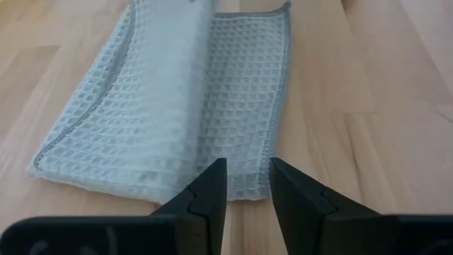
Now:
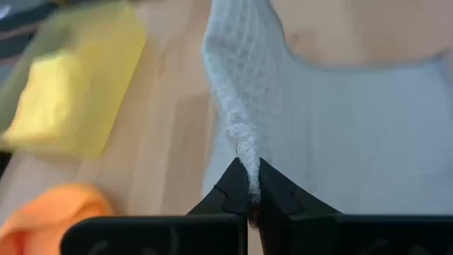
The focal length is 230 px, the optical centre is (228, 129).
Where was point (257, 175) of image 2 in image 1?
on the gripper
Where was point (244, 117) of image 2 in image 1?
moved
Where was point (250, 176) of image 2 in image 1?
on the gripper
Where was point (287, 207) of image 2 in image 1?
on the gripper
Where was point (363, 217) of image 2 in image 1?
on the gripper
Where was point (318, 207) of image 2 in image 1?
on the gripper
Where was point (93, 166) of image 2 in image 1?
out of view
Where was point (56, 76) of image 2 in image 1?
out of view
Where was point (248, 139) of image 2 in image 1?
moved
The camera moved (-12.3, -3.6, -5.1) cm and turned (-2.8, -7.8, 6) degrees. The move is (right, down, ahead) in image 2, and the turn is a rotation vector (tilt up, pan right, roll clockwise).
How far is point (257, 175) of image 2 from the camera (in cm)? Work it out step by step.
In image 1: it moves with the camera, so can't triangulate
Depth by eye ≈ 8.7 cm
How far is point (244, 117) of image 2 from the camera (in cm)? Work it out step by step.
In image 1: it moved, so can't triangulate
Depth by eye ≈ 10.7 cm
